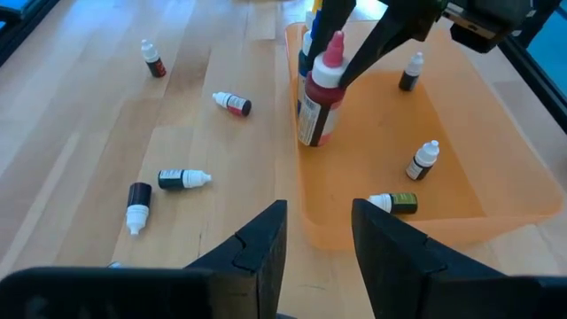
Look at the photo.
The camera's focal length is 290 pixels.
With the gripper as reference, the orange tray at column 461, row 151 sits to the right.
Lining up the fingers on the red nozzle at column 334, row 50 means moving them 2.6 cm to the right and 6.1 cm up.
Measured along the approach axis, the fingertips are short of the red nozzle at column 334, row 50 by 13.4 cm.
